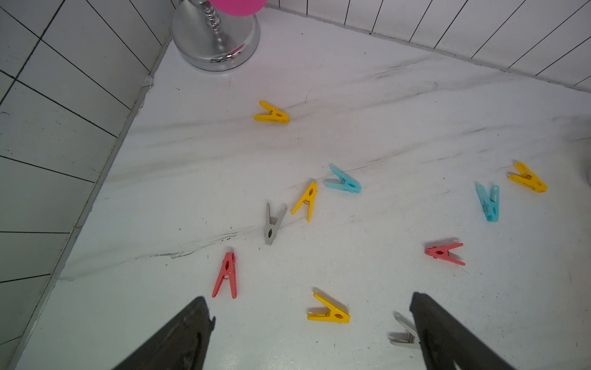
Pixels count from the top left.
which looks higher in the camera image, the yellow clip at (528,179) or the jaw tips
The yellow clip at (528,179).
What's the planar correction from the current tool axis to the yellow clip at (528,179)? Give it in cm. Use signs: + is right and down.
(37.1, 5.7)
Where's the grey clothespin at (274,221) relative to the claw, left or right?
left
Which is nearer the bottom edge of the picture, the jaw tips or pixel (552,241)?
The jaw tips.
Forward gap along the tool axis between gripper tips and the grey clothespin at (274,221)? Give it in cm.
18.7
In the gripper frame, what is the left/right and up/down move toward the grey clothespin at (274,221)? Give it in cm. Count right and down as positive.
(-4.3, 9.4)
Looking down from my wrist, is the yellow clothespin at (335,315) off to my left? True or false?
False.
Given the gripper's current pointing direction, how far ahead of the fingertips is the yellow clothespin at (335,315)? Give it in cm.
11.4
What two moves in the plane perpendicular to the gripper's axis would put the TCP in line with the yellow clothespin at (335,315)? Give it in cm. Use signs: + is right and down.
(4.3, 18.6)
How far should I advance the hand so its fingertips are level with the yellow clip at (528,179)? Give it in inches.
9.7
